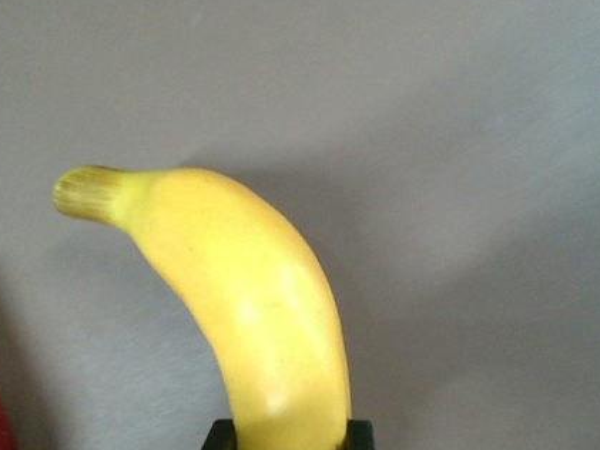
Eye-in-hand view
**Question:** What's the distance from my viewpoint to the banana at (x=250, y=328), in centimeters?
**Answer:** Roughly 14.4 centimeters

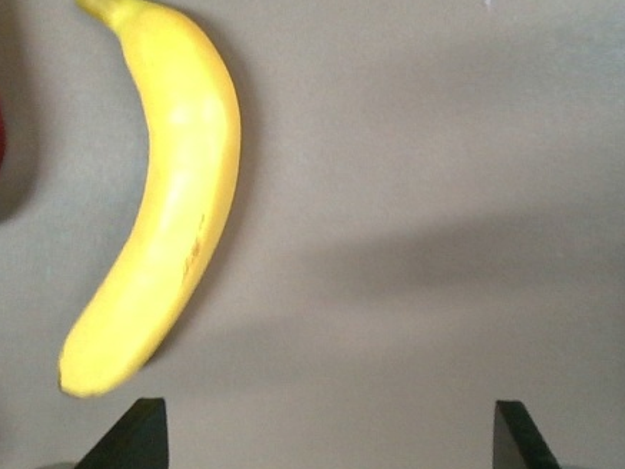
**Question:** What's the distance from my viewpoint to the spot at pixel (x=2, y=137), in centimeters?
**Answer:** Roughly 25.9 centimeters

